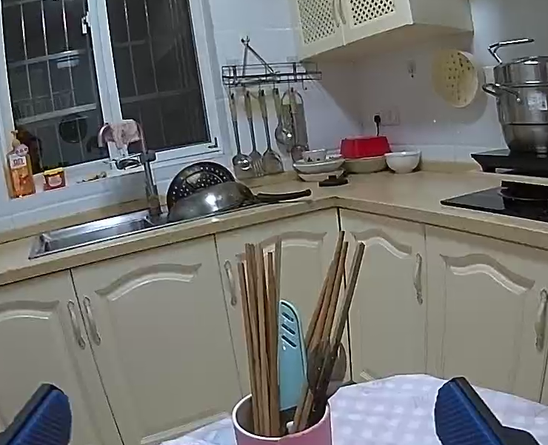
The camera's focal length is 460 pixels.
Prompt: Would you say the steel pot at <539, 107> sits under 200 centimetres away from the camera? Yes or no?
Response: Yes

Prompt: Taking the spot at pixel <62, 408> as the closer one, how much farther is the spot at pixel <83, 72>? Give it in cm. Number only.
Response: 160

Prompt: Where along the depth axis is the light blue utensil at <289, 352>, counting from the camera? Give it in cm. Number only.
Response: 39

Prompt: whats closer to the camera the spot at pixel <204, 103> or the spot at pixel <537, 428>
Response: spot at pixel <537, 428>

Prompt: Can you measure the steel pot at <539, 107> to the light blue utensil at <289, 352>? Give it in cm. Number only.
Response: 95

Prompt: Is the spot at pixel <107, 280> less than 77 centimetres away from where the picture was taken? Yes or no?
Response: No

